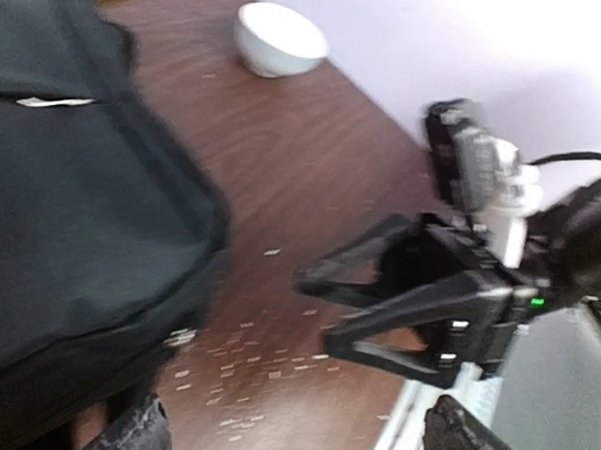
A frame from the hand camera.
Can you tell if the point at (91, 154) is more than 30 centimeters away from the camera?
no
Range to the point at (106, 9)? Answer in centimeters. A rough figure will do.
The camera is 41 centimeters from the point at (106, 9).
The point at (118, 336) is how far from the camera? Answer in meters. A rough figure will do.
0.13 meters.
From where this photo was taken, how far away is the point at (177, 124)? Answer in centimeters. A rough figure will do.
Somewhere near 38 centimeters.
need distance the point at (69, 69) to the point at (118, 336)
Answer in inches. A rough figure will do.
I'd say 5 inches.
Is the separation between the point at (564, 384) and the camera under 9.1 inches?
no
